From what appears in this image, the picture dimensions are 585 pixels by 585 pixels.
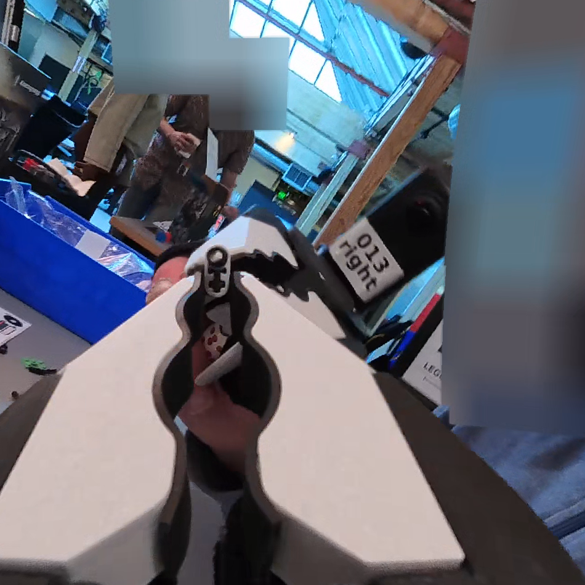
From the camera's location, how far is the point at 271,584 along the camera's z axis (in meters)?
0.343

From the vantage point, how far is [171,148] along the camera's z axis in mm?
2331

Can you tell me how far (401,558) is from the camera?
64 mm

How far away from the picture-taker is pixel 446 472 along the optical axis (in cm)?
7.7

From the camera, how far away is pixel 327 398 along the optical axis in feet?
0.294

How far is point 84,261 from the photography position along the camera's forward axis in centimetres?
58.5

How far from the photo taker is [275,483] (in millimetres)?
71
